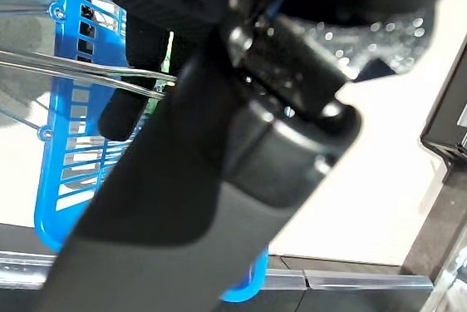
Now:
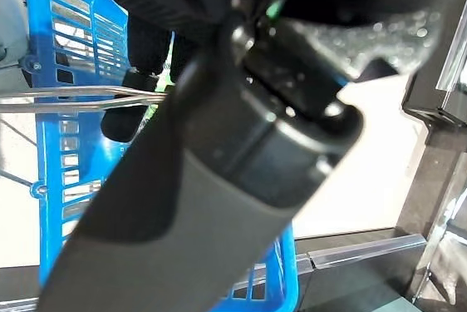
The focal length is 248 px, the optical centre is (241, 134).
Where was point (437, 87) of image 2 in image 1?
[458, 123]
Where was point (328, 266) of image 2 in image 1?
[323, 288]
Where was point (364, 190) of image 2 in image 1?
[371, 219]
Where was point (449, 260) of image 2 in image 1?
[456, 311]
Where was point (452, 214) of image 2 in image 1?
[464, 261]
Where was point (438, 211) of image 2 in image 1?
[449, 255]
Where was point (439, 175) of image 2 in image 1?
[454, 217]
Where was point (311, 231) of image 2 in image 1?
[310, 251]
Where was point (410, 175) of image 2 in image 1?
[423, 213]
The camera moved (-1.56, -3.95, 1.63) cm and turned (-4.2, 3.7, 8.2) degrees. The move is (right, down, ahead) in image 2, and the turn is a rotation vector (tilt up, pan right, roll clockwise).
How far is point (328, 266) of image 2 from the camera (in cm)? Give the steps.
In image 1: (323, 288)
Lens distortion: small
With the camera's turn undone = (323, 288) rotated by (4.2, -3.7, -8.2) degrees = (321, 250)
Shift in y = 250 - 266 = -16 px
Pixels from centre = 250 - 134 = 116 px
Depth = (focal length * move down - pixels from centre * move ahead) / shift = (248 * (-3.95) - 116 * 1.63) / (-16) = (-979.6 - 189.08) / (-16) = -1168.68 / (-16) = 73.0 cm
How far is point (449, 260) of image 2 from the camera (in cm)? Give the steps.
In image 1: (456, 311)
Lens distortion: too large to triangulate
Depth by eye: about 118.1 cm
